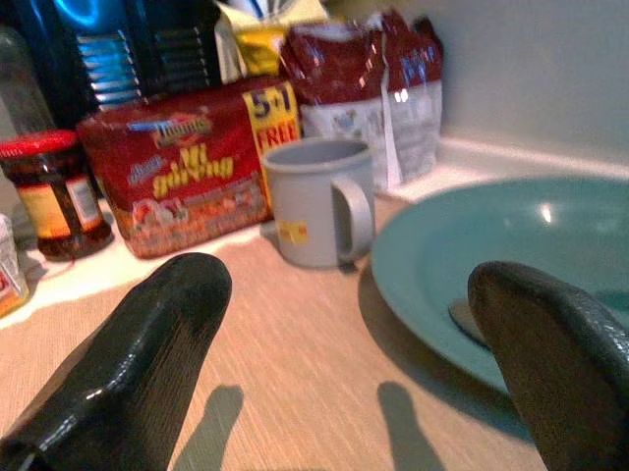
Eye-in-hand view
Question: depth from camera for the grey mug at x=320, y=201
(in centimetres)
Answer: 25.9 cm

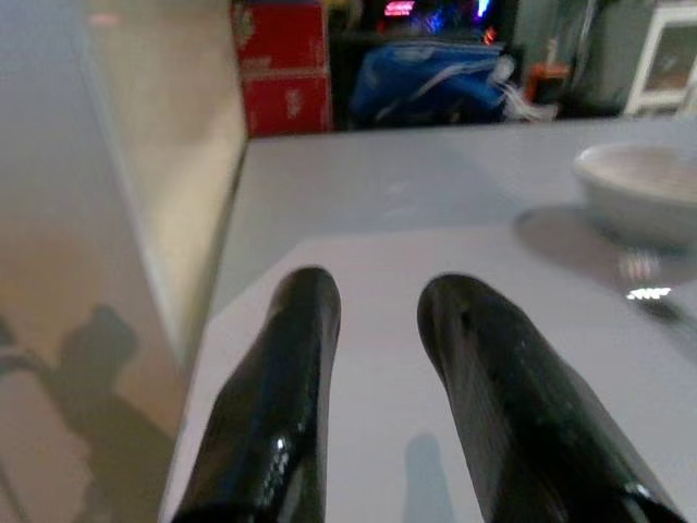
Question: depth from camera for the surface at x=32, y=169
(in centimetres)
Answer: 21.7 cm

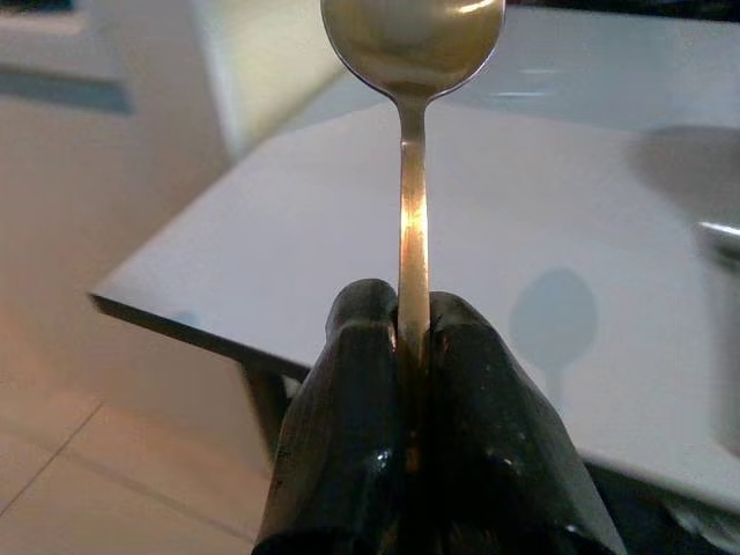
Question: depth from camera for the spoon at x=412, y=68
(in centimetres)
Answer: 11.4 cm

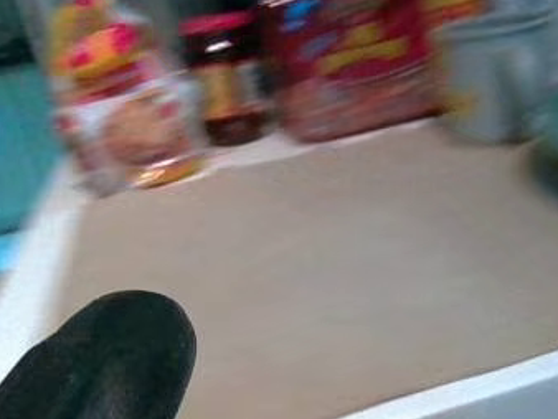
Question: depth from camera for the surface at x=28, y=398
(in centimetres)
Answer: 6.8 cm

